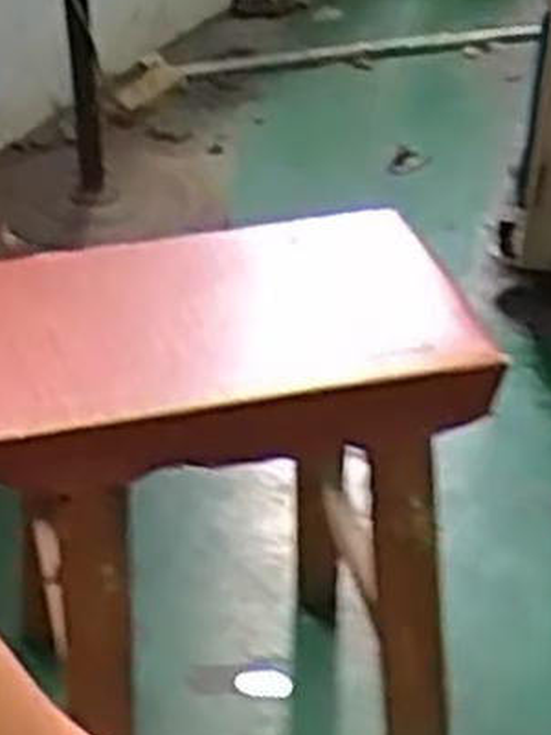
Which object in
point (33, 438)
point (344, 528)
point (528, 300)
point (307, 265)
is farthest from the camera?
point (528, 300)

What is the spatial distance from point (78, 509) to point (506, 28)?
213.0cm

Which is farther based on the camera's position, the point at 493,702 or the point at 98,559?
the point at 493,702

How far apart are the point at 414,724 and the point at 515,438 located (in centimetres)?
61.6

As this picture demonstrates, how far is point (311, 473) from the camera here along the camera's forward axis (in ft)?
4.110

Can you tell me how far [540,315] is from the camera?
1890 millimetres

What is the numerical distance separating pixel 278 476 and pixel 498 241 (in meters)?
0.580

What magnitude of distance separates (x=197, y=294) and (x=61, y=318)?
0.360 feet

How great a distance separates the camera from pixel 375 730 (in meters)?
1.295

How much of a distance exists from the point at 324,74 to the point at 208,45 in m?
0.244

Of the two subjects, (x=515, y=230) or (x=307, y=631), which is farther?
(x=515, y=230)

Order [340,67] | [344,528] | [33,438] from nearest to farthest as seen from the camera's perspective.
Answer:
1. [33,438]
2. [344,528]
3. [340,67]

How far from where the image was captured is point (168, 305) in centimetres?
99.9

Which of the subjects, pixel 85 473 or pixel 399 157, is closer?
pixel 85 473

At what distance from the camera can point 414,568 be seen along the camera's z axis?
96.9cm

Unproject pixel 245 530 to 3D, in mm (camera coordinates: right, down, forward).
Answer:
(-35, 189, 1509)

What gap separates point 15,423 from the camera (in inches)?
33.44

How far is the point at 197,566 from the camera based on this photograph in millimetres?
1428

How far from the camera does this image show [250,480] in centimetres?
155.7

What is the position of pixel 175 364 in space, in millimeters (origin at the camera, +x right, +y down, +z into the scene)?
(-74, -2, 961)

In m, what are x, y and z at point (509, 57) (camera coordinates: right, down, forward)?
(0.481, -0.637, 2.720)

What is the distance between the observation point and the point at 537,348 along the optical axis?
1.869m
